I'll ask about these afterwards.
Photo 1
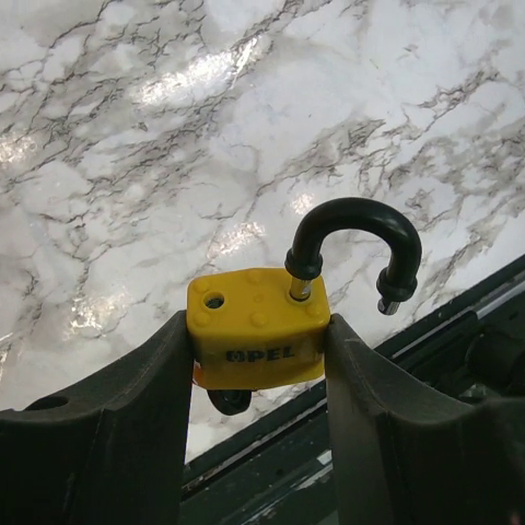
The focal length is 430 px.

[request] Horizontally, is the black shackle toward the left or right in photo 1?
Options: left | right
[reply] right
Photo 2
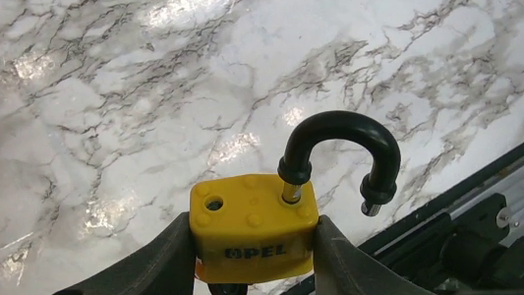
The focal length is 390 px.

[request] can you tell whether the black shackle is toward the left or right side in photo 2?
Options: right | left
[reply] right
